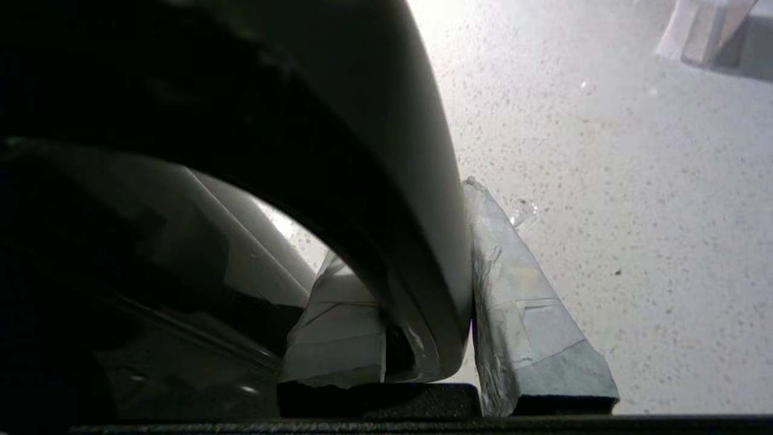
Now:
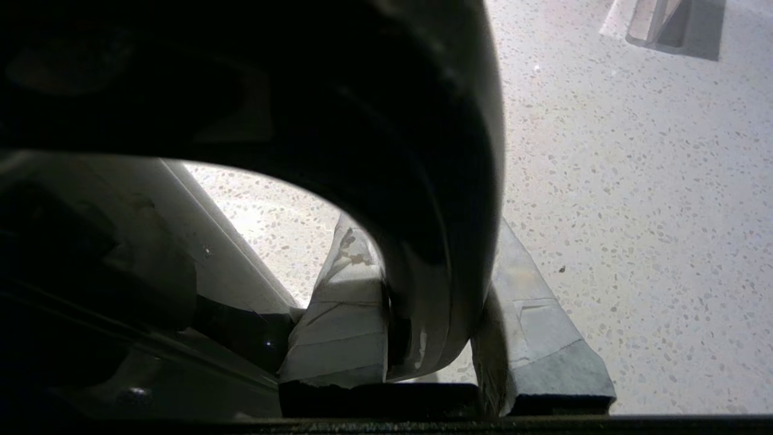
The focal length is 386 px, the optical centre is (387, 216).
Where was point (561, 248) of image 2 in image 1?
[617, 252]
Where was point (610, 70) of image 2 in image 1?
[665, 89]
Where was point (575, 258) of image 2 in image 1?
[631, 262]
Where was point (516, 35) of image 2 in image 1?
[573, 54]
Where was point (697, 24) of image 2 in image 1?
[754, 46]
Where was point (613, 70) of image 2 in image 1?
[668, 90]
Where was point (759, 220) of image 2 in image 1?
out of view
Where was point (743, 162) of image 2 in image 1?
out of view
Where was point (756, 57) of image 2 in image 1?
out of view
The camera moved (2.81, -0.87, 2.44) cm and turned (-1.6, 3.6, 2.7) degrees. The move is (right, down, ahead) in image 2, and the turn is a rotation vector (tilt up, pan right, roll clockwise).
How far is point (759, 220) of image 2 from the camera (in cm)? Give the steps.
Match in image 1: out of view, so can't triangulate
Depth by eye ~ 22.8 cm
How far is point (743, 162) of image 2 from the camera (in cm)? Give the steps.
Match in image 1: out of view, so can't triangulate
Depth by eye ~ 25.1 cm
